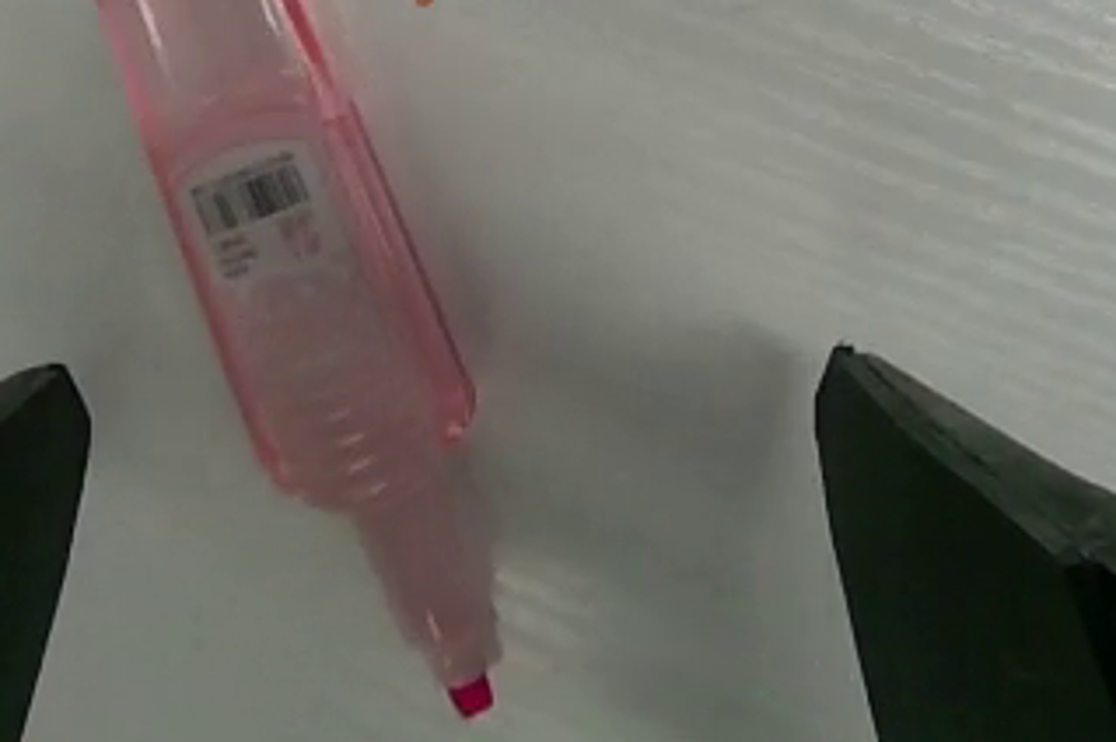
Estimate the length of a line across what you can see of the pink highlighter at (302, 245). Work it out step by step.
Physical span ~ 2.7 cm
Edges: (197, 290), (397, 206)
Apparent span = sqrt((397 - 197)**2 + (290 - 206)**2) = 217 px
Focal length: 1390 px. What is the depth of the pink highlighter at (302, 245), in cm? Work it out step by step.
Depth = focal length * physical span / apparent span = 1390 * 2.7 / 217 = 17.3 cm
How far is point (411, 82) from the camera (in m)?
0.164
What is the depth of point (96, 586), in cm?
18.0
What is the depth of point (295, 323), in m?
0.168
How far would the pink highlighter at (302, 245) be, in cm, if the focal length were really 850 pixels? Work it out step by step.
Depth = focal length * physical span / apparent span = 850 * 2.7 / 217 = 10.6 cm
